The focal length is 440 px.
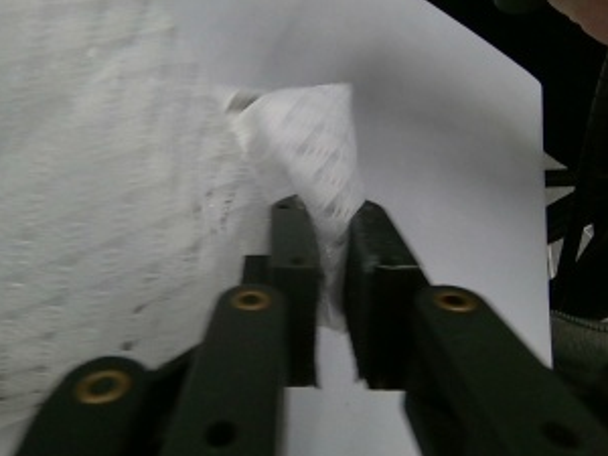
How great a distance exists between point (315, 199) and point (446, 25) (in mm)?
271

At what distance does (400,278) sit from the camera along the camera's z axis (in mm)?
82

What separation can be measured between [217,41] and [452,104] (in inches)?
6.07

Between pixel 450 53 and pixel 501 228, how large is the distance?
0.447 ft

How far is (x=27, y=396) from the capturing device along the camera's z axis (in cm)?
11.5

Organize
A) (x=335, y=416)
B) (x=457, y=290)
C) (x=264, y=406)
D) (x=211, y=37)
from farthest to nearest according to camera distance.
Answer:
(x=211, y=37), (x=335, y=416), (x=457, y=290), (x=264, y=406)

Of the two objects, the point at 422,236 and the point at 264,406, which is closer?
the point at 264,406

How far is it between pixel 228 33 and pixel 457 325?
0.195 meters

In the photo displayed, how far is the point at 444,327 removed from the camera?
69mm

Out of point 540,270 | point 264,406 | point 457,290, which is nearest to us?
point 264,406

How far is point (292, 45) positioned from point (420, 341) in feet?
0.658

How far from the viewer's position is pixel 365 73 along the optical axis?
0.831 ft

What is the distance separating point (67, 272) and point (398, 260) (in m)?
0.104

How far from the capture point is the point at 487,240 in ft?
0.784

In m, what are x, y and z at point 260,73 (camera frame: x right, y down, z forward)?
(-0.022, -0.075, 0.214)

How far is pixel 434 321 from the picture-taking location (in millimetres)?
70

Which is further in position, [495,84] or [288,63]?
[495,84]

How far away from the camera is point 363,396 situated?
0.162 m

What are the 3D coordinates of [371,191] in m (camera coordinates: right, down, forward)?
(0.032, -0.018, 0.215)

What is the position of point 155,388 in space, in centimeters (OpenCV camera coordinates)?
(-2.1, 2.3, 6.1)

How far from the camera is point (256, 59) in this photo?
0.710 feet

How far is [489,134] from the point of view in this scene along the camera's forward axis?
287 mm
